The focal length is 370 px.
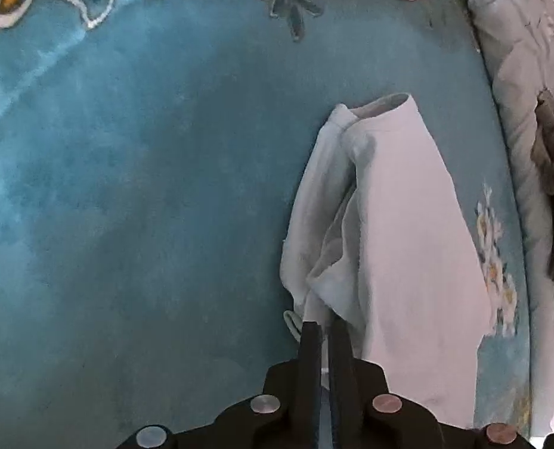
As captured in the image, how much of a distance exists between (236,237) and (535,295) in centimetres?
59.7

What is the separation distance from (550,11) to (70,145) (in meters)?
1.053

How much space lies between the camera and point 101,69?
0.139 meters

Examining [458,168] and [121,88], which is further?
[458,168]

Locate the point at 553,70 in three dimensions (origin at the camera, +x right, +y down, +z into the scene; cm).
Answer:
(69.1, -40.0, 65.9)

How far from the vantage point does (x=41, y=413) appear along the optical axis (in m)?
0.111

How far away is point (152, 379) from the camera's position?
146 millimetres

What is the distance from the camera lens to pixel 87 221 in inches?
5.34

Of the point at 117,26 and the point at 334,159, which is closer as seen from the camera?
the point at 117,26

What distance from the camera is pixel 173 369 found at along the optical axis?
0.152m

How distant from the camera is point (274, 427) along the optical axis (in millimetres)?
72

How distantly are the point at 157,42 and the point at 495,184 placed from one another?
0.469 meters

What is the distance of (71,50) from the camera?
0.425 feet

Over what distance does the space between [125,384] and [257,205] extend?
11.1 cm

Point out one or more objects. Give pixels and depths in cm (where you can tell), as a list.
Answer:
- pale shirt (409,233)
- teal blanket (76,173): 13.3 cm

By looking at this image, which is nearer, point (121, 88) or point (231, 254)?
point (121, 88)

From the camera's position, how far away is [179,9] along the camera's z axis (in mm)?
163

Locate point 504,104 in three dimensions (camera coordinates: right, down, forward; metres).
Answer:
(0.358, -0.195, 0.473)
